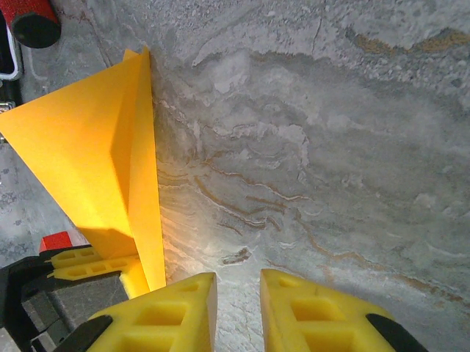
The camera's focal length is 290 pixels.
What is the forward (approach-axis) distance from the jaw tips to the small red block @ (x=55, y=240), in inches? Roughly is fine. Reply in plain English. The forward offset of the small red block @ (x=55, y=240) from the gripper's fingertips along the approach axis is 9 in.
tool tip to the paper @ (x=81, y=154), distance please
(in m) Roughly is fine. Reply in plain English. From the end effector fingertips to the paper @ (x=81, y=154) it is 0.12 m.
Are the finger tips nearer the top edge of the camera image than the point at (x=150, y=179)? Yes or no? No.
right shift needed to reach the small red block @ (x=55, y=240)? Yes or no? no
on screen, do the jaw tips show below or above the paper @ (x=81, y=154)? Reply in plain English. In the camera image, the jaw tips are below the paper @ (x=81, y=154).
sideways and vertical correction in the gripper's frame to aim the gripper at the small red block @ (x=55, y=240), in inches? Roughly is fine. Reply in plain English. The alignment correction needed for the small red block @ (x=55, y=240) in the gripper's own frame is 9 in left and 7 in down.
